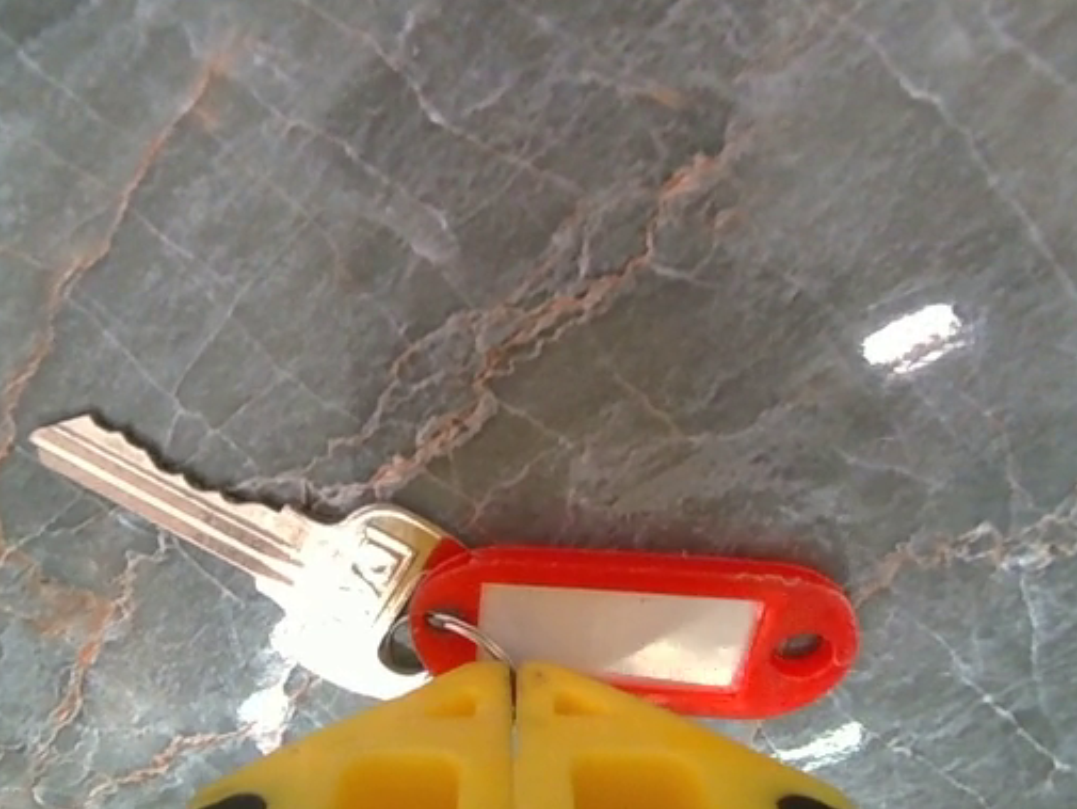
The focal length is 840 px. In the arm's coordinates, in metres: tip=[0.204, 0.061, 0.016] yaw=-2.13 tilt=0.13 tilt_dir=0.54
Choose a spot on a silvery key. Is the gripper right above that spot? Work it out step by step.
Silvery key: at (235, 526)
Spot straight below the gripper: (526, 669)
Error right in the image ≈ -0.033 m
Error up in the image ≈ 0.017 m
Image right, in the arm's axes = (cos(yaw), sin(yaw)) = (cos(-2.13), sin(-2.13)) = (-0.531, -0.848)
Image up, in the arm's axes = (-sin(yaw), cos(yaw)) = (0.848, -0.531)
Move = error right · image right + error up · image up = -0.033 · (-0.531, -0.848) + 0.017 · (0.848, -0.531) = (0.032, 0.019) m
Goal = tip + move = (0.204, 0.061) + (0.032, 0.019) = (0.236, 0.080) m
Length of the move = √(0.032² + 0.019²) = 0.037 m
Lined up (within 0.02 m)? 0.037 ≥ 0.02, so no
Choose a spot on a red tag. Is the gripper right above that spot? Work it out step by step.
Red tag: at (638, 630)
Spot straight below the gripper: (526, 669)
Error right in the image ≈ 0.012 m
Error up in the image ≈ 0.009 m
Image right, in the arm's axes = (cos(yaw), sin(yaw)) = (cos(-2.13), sin(-2.13)) = (-0.531, -0.848)
Image up, in the arm's axes = (-sin(yaw), cos(yaw)) = (0.848, -0.531)
Move = error right · image right + error up · image up = 0.012 · (-0.531, -0.848) + 0.009 · (0.848, -0.531) = (0.001, -0.015) m
Goal = tip + move = (0.204, 0.061) + (0.001, -0.015) = (0.205, 0.046) m
Length of the move = √(0.001² + (-0.015)²) = 0.015 m
Lined up (within 0.02 m)? 0.015 < 0.02, so yes
